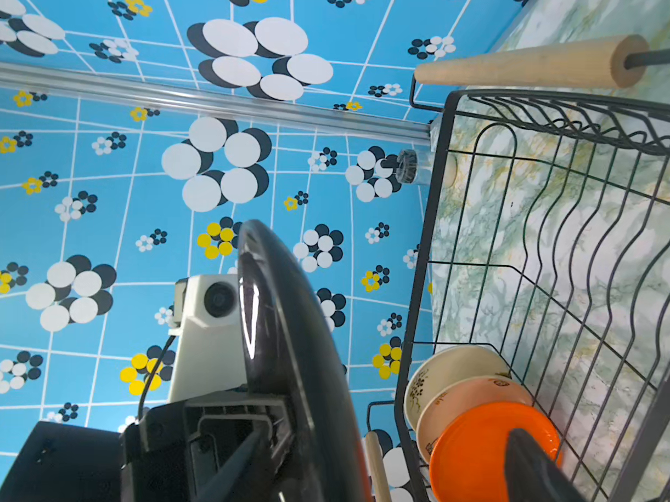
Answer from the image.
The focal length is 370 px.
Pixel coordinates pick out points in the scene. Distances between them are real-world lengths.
Q: How far are the point at (39, 203) and the point at (344, 245) from each other?
A: approx. 61.7cm
Q: 30cm: is the point at (54, 249) farther than that from the camera?
A: yep
Q: Tell me the distance from the camera to the point at (520, 332).
A: approx. 47.7cm
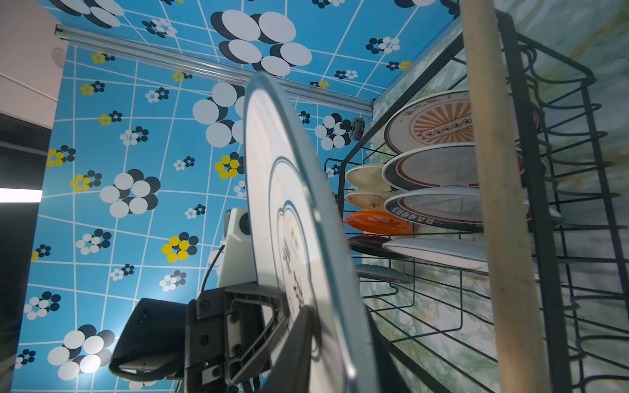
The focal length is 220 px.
Q: How far are the point at (76, 154) and the point at (426, 126) from each other?
A: approx. 92.0cm
Q: 30cm: is the point at (76, 154) farther than that from the camera?
A: yep
Q: Tell me the distance from the camera to the point at (579, 285).
A: approx. 22.6cm
